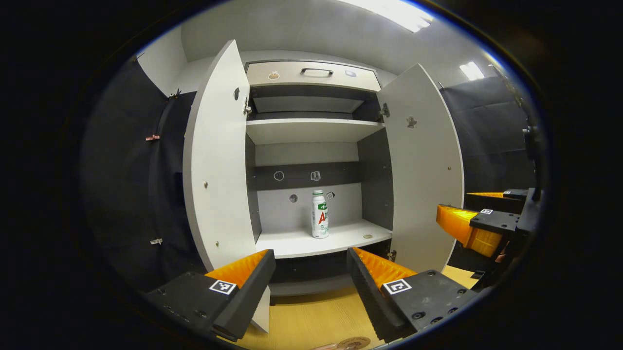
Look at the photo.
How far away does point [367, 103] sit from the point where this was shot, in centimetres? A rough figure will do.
57 cm
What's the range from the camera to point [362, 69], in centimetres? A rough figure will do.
48 cm
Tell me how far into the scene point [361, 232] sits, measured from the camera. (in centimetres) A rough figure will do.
57 cm
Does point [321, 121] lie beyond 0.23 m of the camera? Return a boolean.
True
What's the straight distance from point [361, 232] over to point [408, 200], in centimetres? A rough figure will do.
25 cm
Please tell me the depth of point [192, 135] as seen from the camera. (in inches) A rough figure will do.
6 in
